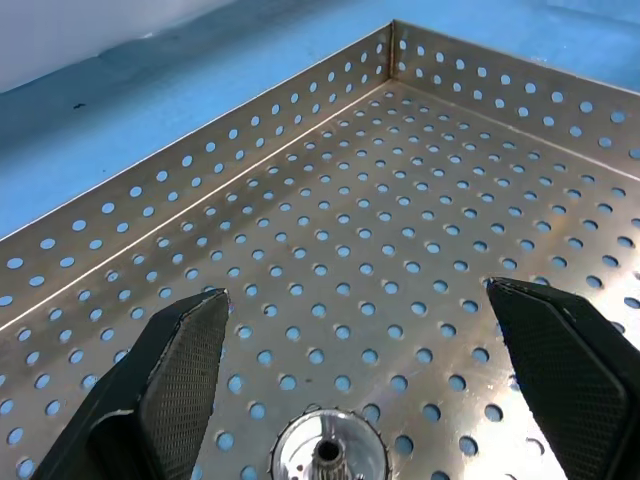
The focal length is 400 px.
### Distance from camera to the point at 570,343: does it exceed 3.1 centimetres?
yes

### Kindly provide the distance between the point at 389,430 and the point at 188,374. (Unit: cm)
Somewhere around 10.9 centimetres.

### Is it the point at 164,205 or the point at 421,139 that's closer to the camera?
The point at 164,205, by the look of it.

### For this image, determine the depth of the point at 213,387. (Unit: cm)
Close to 9.0 centimetres.

### Ranking the point at 188,374 and the point at 320,140 by distance from the camera, which comes out farther?
The more distant is the point at 320,140.

